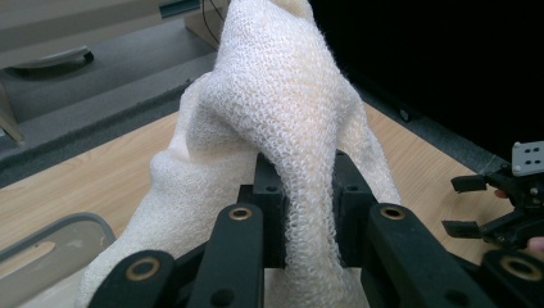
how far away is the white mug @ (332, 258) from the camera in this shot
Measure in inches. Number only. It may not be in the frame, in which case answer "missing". missing
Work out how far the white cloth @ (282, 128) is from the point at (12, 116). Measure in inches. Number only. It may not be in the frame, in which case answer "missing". 68.6
